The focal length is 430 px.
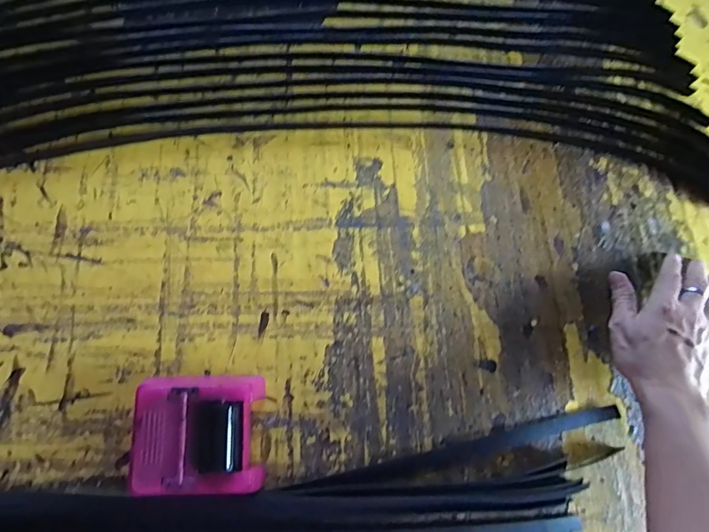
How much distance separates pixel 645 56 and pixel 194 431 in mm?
648

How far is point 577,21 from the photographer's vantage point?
56.1cm

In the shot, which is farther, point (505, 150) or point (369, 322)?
point (505, 150)

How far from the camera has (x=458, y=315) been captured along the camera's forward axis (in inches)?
17.34

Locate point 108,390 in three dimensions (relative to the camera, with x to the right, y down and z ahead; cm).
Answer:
(-23.7, 12.0, 38.9)

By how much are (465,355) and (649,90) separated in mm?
389

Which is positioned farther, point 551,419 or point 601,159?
point 601,159

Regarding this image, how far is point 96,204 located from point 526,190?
0.468m

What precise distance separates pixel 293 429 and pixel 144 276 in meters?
0.213

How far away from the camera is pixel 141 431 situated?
1.156 feet

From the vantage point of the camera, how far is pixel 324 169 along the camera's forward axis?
18.63 inches

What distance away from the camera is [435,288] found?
446mm

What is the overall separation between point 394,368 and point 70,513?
1.059ft

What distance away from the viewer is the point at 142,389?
364 millimetres

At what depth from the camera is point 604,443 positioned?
415 millimetres

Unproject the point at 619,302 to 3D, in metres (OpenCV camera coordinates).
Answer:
(0.249, 0.035, 0.439)

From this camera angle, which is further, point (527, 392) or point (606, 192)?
point (606, 192)

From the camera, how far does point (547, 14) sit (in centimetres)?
56.1

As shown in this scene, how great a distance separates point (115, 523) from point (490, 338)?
385 millimetres

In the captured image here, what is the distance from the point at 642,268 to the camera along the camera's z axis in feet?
1.544

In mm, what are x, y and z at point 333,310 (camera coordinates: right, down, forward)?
(-23, 45, 430)
